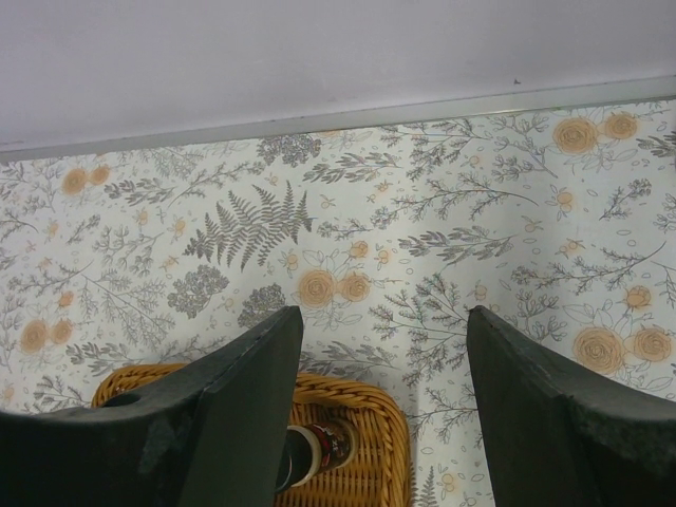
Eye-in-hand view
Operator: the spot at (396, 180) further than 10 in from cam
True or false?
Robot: True
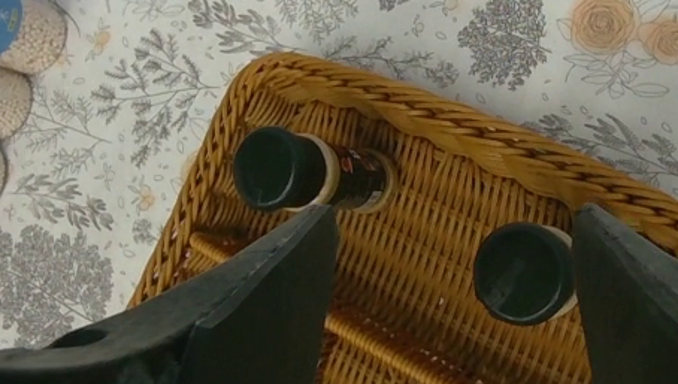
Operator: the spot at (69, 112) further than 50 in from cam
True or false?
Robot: False
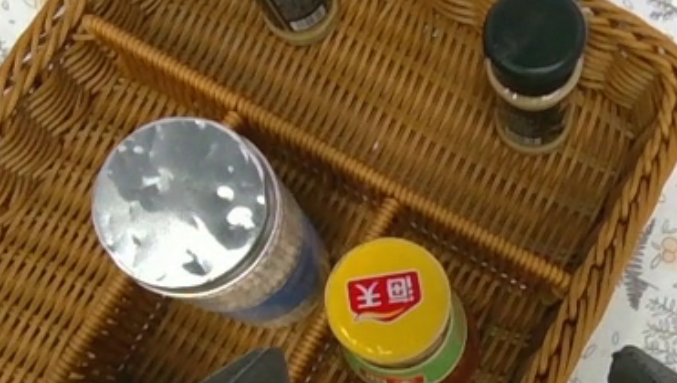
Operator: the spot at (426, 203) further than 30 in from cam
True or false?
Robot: False
